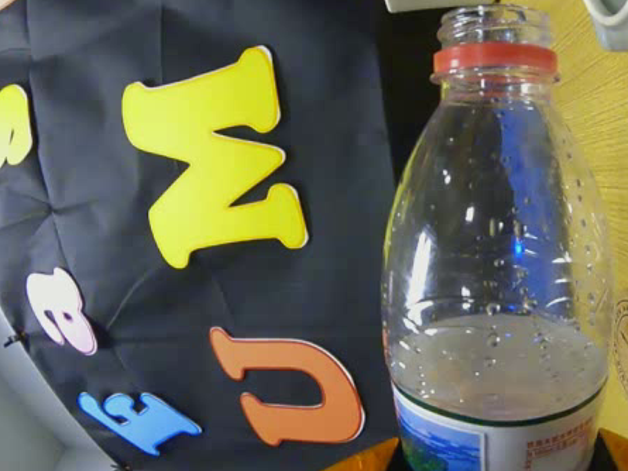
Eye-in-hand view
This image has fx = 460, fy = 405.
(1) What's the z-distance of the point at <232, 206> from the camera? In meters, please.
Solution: ~0.718 m
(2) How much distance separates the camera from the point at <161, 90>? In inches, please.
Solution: ~27.8 in
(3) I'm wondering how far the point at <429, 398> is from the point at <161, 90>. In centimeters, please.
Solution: ~74.9 cm
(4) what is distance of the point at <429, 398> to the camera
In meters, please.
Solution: ~0.094 m
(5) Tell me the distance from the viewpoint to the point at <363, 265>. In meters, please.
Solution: ~0.675 m
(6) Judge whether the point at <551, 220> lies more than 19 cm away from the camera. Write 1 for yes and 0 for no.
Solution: 0
